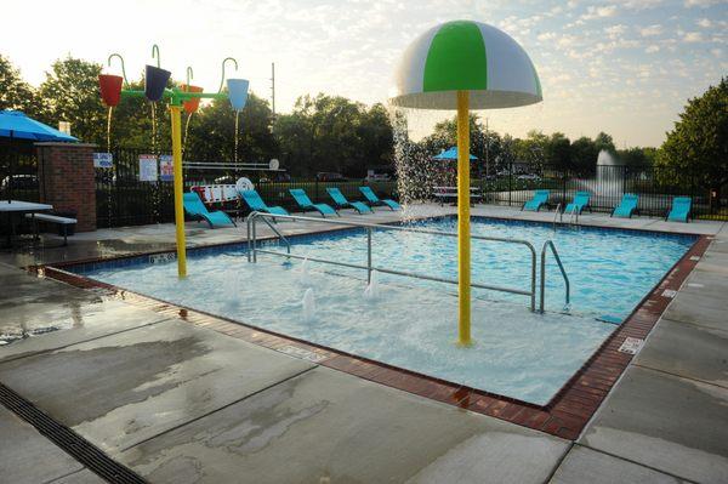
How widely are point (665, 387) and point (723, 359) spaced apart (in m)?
1.27

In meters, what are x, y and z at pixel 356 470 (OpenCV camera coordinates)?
(-0.05, 1.39, 3.08)

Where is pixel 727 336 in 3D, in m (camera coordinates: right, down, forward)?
(4.11, 1.07, 5.75)

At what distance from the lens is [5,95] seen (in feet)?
117

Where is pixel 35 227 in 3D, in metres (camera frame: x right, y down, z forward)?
(-8.05, -0.36, 12.46)

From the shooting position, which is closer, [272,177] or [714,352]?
[714,352]

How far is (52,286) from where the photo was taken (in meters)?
7.83

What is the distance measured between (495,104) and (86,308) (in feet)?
19.0

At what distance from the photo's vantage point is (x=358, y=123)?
67.6 metres

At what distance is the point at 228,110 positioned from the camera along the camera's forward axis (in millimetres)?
46062

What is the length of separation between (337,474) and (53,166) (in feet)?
45.7

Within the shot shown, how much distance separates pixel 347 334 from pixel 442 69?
351cm

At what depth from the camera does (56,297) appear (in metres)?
7.20

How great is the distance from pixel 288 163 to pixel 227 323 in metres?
58.4

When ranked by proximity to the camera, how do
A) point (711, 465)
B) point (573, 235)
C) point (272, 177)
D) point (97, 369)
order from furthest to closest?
point (272, 177)
point (573, 235)
point (97, 369)
point (711, 465)

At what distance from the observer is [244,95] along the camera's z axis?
7.89m

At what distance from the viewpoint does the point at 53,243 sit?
1203 centimetres

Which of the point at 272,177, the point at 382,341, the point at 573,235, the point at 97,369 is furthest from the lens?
the point at 272,177

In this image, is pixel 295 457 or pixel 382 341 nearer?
pixel 295 457

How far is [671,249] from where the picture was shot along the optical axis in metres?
13.4

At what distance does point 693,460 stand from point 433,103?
14.5 feet

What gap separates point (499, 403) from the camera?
4.04m

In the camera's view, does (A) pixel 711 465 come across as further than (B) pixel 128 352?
No
